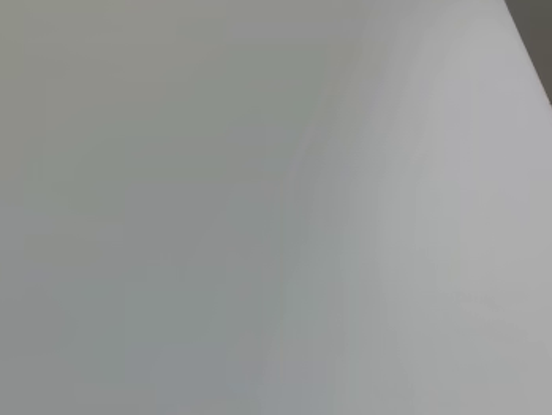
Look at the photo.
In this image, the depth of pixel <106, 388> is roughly 37.6 cm.
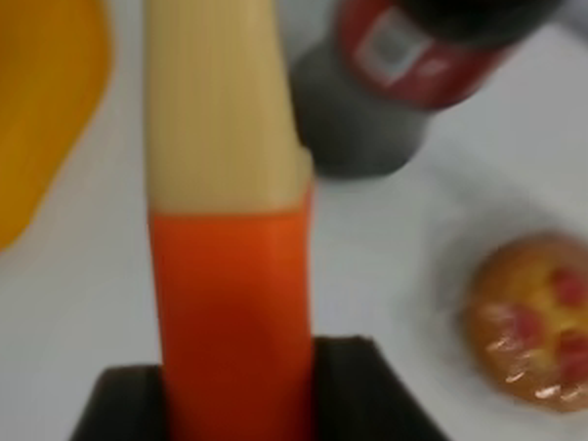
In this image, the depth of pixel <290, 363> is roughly 10.7 cm.
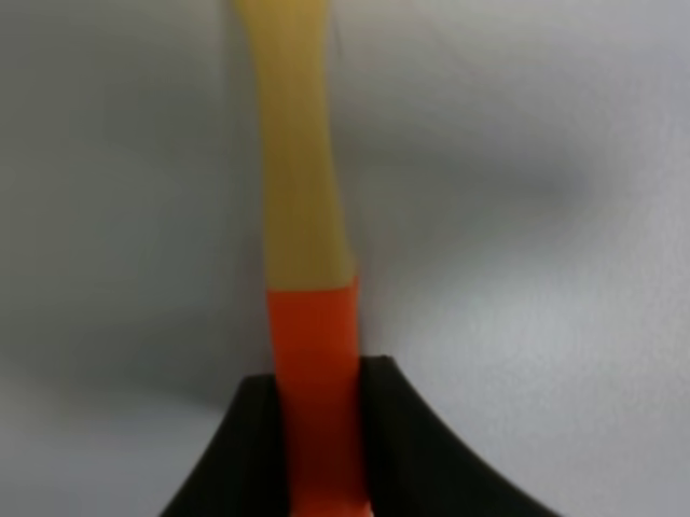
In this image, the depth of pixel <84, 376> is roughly 12.0 cm.
